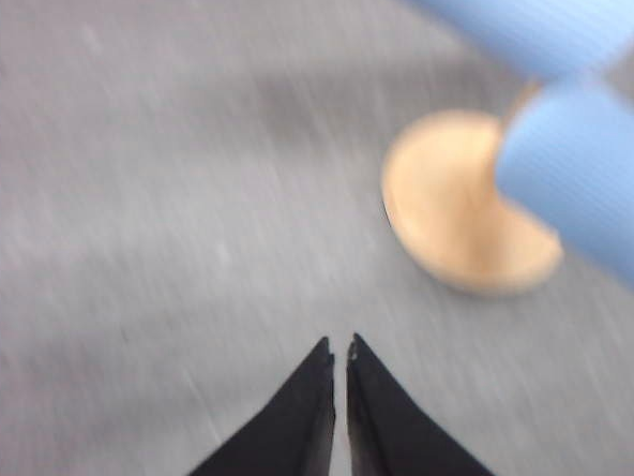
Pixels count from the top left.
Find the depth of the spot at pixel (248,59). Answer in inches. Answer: 18.4 in.
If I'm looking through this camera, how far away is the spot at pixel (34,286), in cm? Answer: 35.0 cm.
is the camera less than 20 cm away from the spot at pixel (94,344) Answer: No.
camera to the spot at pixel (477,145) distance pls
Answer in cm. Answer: 42.3 cm.
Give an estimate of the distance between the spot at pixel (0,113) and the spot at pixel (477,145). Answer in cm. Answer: 40.3 cm.
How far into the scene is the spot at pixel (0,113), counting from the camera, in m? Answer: 0.416 m.
